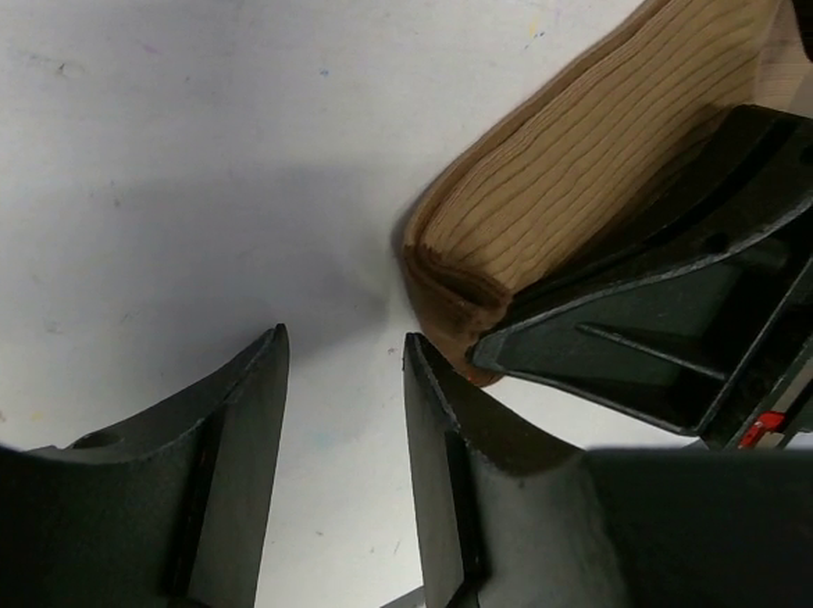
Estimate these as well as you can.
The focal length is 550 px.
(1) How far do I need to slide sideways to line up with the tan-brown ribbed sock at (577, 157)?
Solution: Roughly 7.3 cm right for the tan-brown ribbed sock at (577, 157).
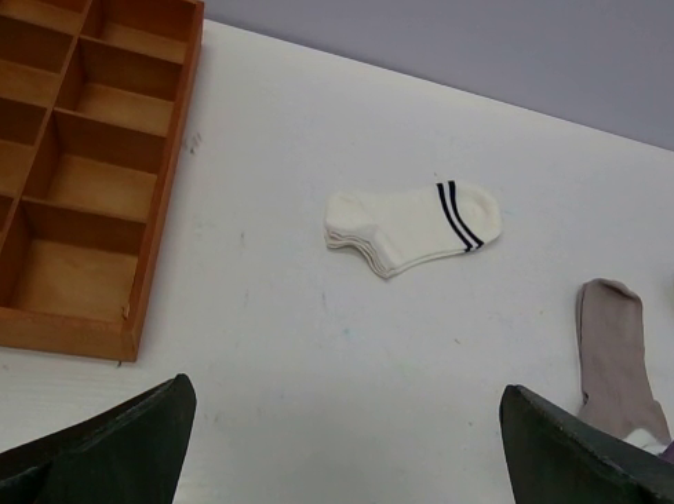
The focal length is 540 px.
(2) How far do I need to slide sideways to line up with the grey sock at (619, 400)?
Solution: Roughly 24.7 cm right for the grey sock at (619, 400).
